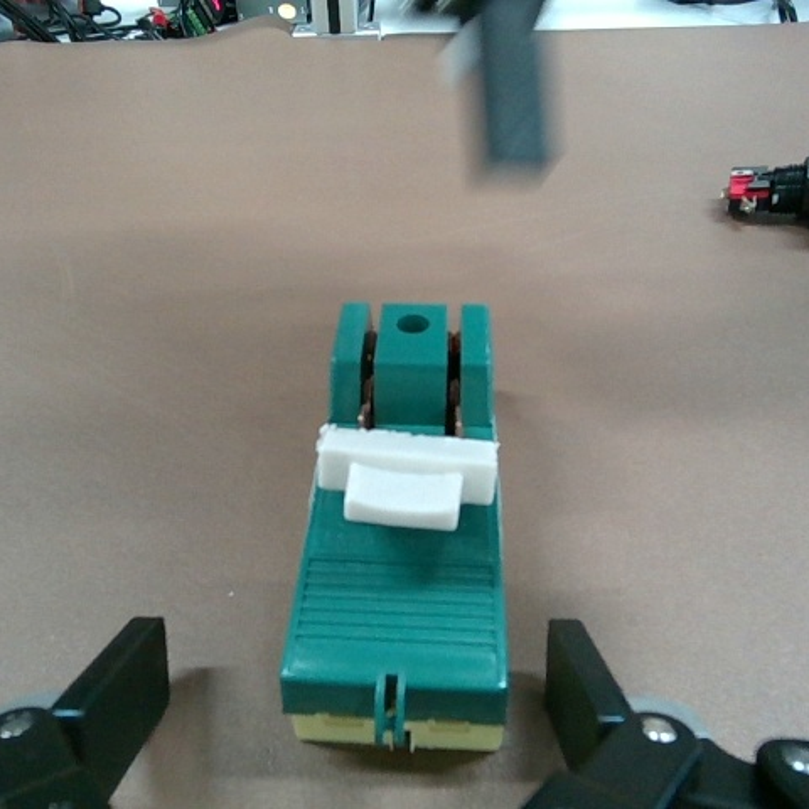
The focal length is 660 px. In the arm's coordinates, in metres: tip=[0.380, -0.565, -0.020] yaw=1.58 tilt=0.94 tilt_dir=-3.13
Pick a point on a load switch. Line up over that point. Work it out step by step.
Load switch: pixel (395, 582)
Where the gripper would land: (355, 658)
Error right in the image ≈ 0.012 m
Error up in the image ≈ -0.005 m (measured in the arm's xy plane; from this camera angle, the point appears above the landing spot)
Image right, in the arm's axes = (cos(yaw), sin(yaw)) = (cos(1.58), sin(1.58)) = (-0.009, 1.000)
Image up, in the arm's axes = (-sin(yaw), cos(yaw)) = (-1.000, -0.009)
Move = error right × image right + error up × image up = 0.012 × (-0.009, 1.000) + (-0.005) × (-1.000, -0.009) = (0.005, 0.012) m
New position = tip + move = (0.380, -0.565) + (0.005, 0.012) = (0.385, -0.553) m
Length of the move = √(0.005² + 0.012²) = 0.013 m
Lined up already (within 0.02 m)? 0.013 < 0.02, so yes
